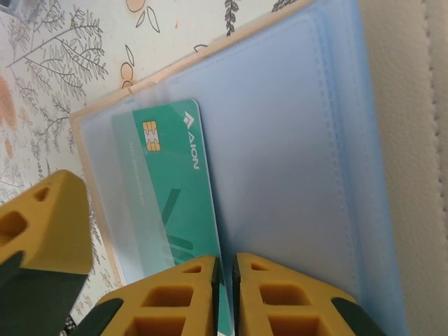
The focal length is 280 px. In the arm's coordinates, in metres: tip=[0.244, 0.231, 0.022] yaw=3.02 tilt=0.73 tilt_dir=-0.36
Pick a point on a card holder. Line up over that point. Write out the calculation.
Card holder: at (280, 140)
Where the gripper would land: (236, 260)
Gap right in the image ≈ 0.015 m
Gap up in the image ≈ 0.045 m
Image right, in the arm's axes = (cos(yaw), sin(yaw)) = (cos(3.02), sin(3.02)) = (-0.993, 0.121)
Image up, in the arm's axes = (-sin(yaw), cos(yaw)) = (-0.121, -0.993)
Move = gap right * image right + gap up * image up = 0.015 * (-0.993, 0.121) + 0.045 * (-0.121, -0.993) = (-0.020, -0.043) m
New position = tip + move = (0.244, 0.231) + (-0.020, -0.043) = (0.224, 0.188) m
Distance to move = sqrt((-0.020)^2 + (-0.043)^2) = 0.047 m
Lined up to begin with (within 0.02 m)? 0.047 >= 0.02, so no
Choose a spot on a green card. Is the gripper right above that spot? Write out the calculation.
Green card: at (171, 175)
Where the gripper would land: (236, 260)
Gap right in the image ≈ -0.030 m
Gap up in the image ≈ 0.027 m
Image right, in the arm's axes = (cos(yaw), sin(yaw)) = (cos(3.02), sin(3.02)) = (-0.993, 0.121)
Image up, in the arm's axes = (-sin(yaw), cos(yaw)) = (-0.121, -0.993)
Move = gap right * image right + gap up * image up = -0.030 * (-0.993, 0.121) + 0.027 * (-0.121, -0.993) = (0.027, -0.030) m
New position = tip + move = (0.244, 0.231) + (0.027, -0.030) = (0.271, 0.201) m
Distance to move = sqrt(0.027^2 + (-0.030)^2) = 0.040 m
Lined up (within 0.02 m)? 0.040 >= 0.02, so no
